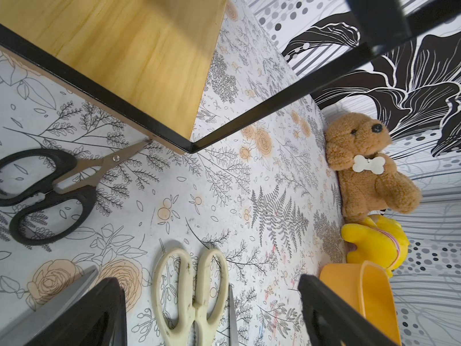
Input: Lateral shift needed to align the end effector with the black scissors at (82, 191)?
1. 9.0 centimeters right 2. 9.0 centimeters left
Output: 2.
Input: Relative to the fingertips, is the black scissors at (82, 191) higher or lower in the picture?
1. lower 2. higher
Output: 2.
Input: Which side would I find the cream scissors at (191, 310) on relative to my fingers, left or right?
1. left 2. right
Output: 1.
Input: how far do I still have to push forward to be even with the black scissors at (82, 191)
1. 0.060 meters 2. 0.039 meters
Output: 1.
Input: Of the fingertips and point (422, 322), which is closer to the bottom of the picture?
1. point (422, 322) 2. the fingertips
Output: 1.
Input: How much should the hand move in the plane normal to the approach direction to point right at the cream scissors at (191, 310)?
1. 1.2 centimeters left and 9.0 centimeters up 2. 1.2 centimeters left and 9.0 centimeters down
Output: 2.
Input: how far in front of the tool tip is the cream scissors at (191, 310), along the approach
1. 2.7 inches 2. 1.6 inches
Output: 2.
